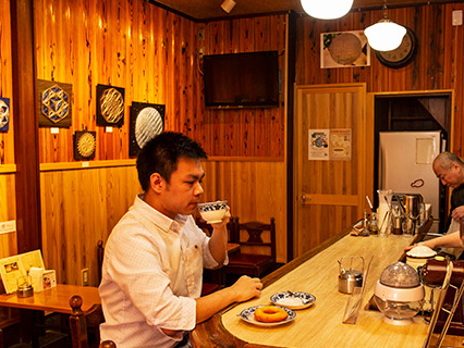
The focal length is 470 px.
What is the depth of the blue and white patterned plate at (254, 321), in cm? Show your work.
Opposite edges: (238, 315), (296, 316)
Actual size ≈ 20.1 cm
Size in pixels = √((296 − 238)² + (316 − 315)²) = 58 px
Depth = focal length × actual size / size in pixels = 470 × 20.1 / 58 = 162.9 cm
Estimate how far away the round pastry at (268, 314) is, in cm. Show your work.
Opposite edges: (253, 314), (288, 314)
Actual size ≈ 12.1 cm
Size in pixels = 288 − 253 = 35 px
Depth = focal length × actual size / size in pixels = 470 × 12.1 / 35 = 162.5 cm
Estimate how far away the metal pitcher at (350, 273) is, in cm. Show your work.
Opposite edges: (349, 256), (349, 295)
Actual size ≈ 16.2 cm
Size in pixels = 295 − 256 = 39 px
Depth = focal length × actual size / size in pixels = 470 × 16.2 / 39 = 195.2 cm
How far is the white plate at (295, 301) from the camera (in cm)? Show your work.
Opposite edges: (270, 299), (315, 302)
Actual size ≈ 17.6 cm
Size in pixels = √((315 − 270)² + (302 − 299)²) = 45 px
Depth = focal length × actual size / size in pixels = 470 × 17.6 / 45 = 183.8 cm
